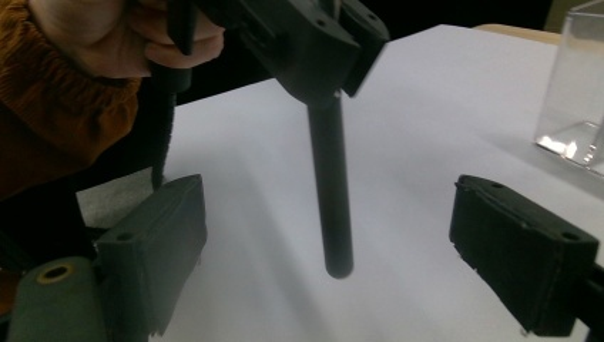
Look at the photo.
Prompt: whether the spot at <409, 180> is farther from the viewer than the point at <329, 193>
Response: yes

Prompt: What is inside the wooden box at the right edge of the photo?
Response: The box at the right edge is clear plastic, not wooden.

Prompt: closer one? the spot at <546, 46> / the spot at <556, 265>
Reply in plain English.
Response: Pretty sure it's the spot at <556, 265>.

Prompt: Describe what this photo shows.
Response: A hand reaches in at the upper left beside a black device with a dark rod that points down over a pale surface. Two dark gripper jaws stand apart at the left and right, and part of a clear plastic container shows at the right edge.

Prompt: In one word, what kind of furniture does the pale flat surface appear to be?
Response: Table

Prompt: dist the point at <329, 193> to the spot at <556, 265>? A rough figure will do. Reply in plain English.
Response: I get 0.06 metres.

